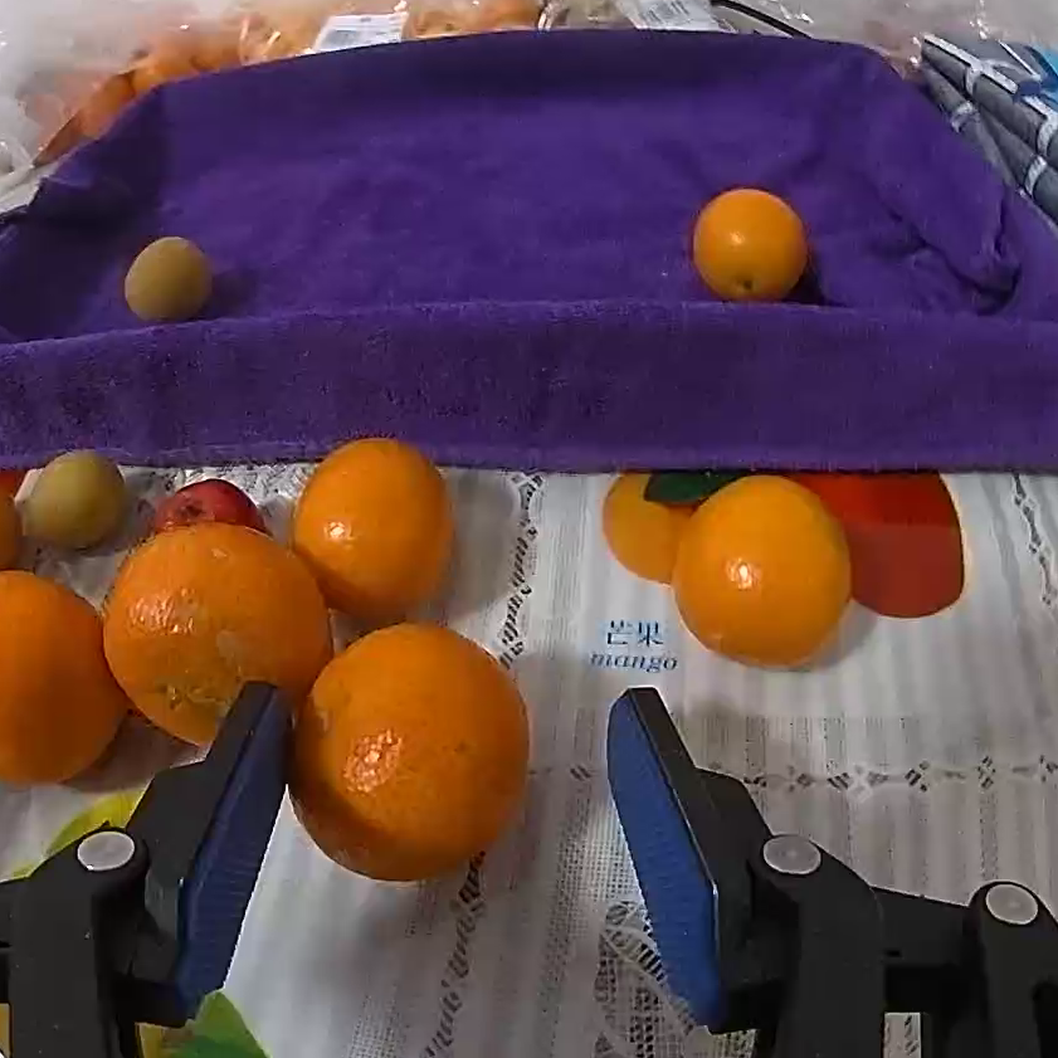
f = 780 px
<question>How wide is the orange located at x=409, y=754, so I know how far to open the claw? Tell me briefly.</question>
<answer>Something like 33 millimetres.</answer>
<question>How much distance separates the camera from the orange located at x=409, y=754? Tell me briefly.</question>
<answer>96 millimetres from the camera.</answer>
